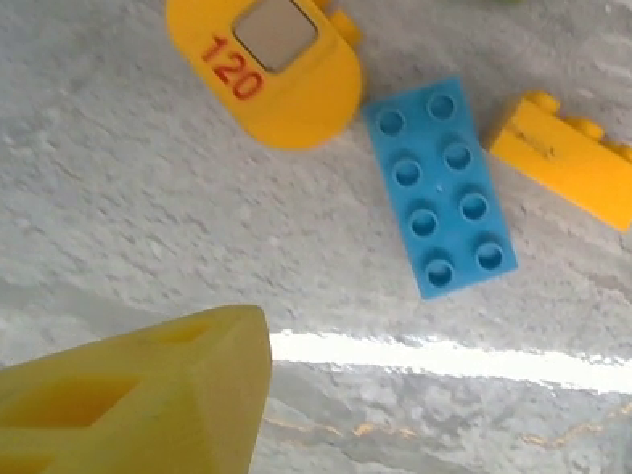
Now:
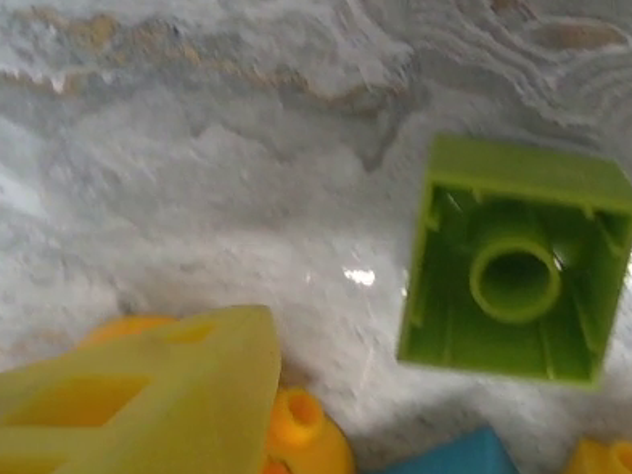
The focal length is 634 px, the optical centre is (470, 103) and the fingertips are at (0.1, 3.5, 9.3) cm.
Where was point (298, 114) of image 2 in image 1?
out of view
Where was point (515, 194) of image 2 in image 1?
out of view
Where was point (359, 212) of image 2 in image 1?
out of view
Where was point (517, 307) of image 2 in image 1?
out of view
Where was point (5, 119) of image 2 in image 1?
out of view
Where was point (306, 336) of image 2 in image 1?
out of view
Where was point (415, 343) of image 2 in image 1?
out of view
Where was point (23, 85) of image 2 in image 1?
out of view
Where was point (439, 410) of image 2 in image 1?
[427, 64]
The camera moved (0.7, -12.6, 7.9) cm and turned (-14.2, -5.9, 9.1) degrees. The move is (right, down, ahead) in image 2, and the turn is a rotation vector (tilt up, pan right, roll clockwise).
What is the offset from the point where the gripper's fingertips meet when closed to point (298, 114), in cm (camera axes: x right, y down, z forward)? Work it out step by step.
Match in image 1: out of view, so can't triangulate
Estimated depth ≈ 11.0 cm
Right of the camera = (x − centre x) × depth ÷ focal length = (298 − 470) × 11.0 ÷ 634 = -3.0 cm
Down from the camera = (y − centre y) × depth ÷ focal length = (114 − 103) × 11.0 ÷ 634 = 0.2 cm
From the fingertips = (right, down, depth) − fingertips = (-3.0, 0.2, 11.0) − (0.1, 3.5, 9.3) = (-3.1, -3.3, 1.7) cm
Between the fingers? no
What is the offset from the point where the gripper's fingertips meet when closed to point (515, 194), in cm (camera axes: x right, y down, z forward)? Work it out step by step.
Match in image 1: out of view, so can't triangulate
Estimated depth ≈ 8.9 cm
Right of the camera = (x − centre x) × depth ÷ focal length = (515 − 470) × 8.9 ÷ 634 = 0.6 cm
Down from the camera = (y − centre y) × depth ÷ focal length = (194 − 103) × 8.9 ÷ 634 = 1.3 cm
From the fingertips = (right, down, depth) − fingertips = (0.6, 1.3, 8.9) − (0.1, 3.5, 9.3) = (0.5, -2.2, -0.4) cm
Between the fingers? no
